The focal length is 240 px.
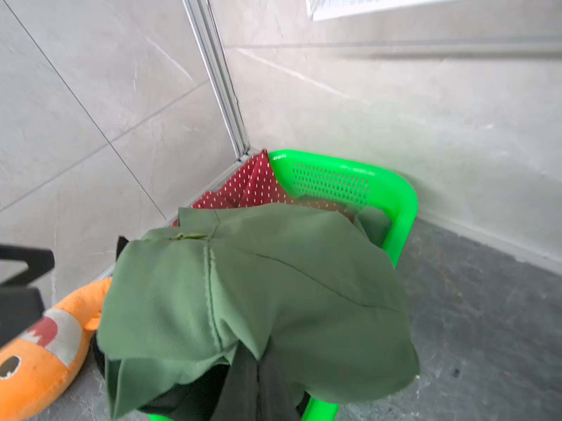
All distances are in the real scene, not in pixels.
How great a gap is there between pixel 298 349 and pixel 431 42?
1.093 feet

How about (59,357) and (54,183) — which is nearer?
(59,357)

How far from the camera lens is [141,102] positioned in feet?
1.514

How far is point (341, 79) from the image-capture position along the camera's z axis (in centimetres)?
37.7

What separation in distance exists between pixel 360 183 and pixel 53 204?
1.799 feet

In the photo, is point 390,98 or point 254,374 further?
point 390,98

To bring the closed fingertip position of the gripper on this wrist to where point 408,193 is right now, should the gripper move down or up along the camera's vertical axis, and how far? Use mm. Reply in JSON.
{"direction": "up", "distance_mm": 71}

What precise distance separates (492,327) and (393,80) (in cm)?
30.1

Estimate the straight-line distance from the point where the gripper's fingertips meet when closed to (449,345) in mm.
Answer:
291

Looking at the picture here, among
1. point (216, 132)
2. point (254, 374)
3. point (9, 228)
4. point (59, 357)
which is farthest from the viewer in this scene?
point (216, 132)

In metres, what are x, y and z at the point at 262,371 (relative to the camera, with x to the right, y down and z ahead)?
(-0.006, 0.046, 0.072)

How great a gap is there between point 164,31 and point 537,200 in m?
0.641

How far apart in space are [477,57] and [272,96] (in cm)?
33.3

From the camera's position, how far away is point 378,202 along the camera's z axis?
0.358 meters

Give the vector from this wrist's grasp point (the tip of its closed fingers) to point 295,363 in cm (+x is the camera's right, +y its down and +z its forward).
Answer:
(1.4, 0.7, 0.2)

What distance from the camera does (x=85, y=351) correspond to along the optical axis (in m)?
0.322

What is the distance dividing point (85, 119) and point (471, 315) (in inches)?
25.70

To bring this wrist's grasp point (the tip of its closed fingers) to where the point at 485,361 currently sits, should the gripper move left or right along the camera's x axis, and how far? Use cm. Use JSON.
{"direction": "right", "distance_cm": 22.5}

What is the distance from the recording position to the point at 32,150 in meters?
0.359

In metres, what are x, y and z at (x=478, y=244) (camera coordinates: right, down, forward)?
(0.273, 0.044, 0.359)

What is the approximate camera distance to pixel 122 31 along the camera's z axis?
15.75 inches

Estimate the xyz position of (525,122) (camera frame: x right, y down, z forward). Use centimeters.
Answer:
(25.5, -8.6, 27.7)

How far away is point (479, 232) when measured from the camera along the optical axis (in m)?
0.372

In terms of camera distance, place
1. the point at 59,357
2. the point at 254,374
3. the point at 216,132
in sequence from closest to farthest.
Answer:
the point at 254,374 < the point at 59,357 < the point at 216,132

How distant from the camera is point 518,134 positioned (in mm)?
286

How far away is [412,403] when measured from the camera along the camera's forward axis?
10.24 inches

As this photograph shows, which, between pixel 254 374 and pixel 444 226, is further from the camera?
pixel 444 226
